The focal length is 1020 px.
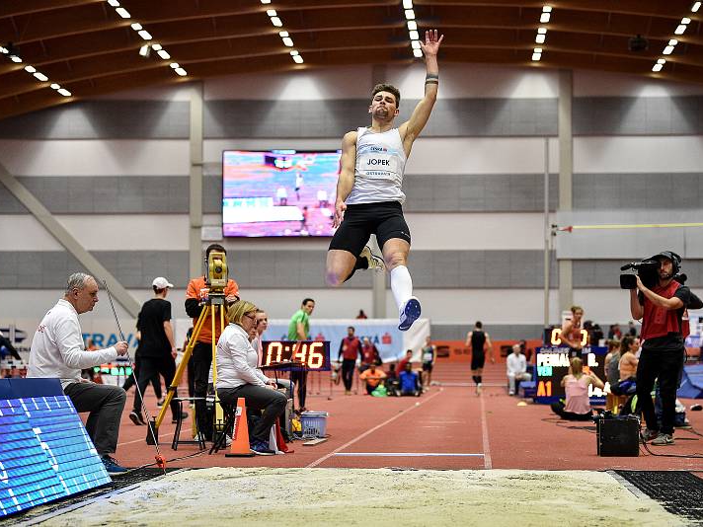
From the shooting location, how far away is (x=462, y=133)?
1372 inches

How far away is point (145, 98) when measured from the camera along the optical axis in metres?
35.8

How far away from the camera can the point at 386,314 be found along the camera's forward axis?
3508cm

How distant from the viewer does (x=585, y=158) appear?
34568mm

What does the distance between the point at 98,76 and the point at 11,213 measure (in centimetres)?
618

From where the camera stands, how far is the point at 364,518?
488 cm

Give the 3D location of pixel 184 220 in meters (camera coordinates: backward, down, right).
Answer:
(-35.66, -1.50, -5.84)

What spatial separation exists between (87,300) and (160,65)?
2717cm

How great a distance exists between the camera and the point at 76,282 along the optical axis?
24.0 ft

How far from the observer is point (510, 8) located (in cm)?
3021

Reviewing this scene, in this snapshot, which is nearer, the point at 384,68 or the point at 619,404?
the point at 619,404

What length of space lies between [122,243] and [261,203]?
522cm

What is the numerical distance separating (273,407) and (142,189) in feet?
90.9

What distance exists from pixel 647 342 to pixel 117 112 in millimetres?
28915

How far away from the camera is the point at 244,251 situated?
35343 mm

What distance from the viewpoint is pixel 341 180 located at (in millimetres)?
7119

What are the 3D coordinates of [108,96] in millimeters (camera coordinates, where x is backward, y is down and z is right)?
(-35950, -5882, -8553)

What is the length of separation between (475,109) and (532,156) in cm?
255

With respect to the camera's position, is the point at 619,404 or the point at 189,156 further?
the point at 189,156

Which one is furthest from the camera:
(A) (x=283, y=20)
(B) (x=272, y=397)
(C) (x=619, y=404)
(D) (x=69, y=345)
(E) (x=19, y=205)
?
(E) (x=19, y=205)

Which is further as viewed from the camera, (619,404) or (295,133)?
(295,133)

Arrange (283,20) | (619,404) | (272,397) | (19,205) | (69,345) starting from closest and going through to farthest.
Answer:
(69,345) < (272,397) < (619,404) < (283,20) < (19,205)

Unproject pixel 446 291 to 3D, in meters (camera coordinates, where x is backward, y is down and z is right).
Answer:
(-35.17, 0.97, 3.29)
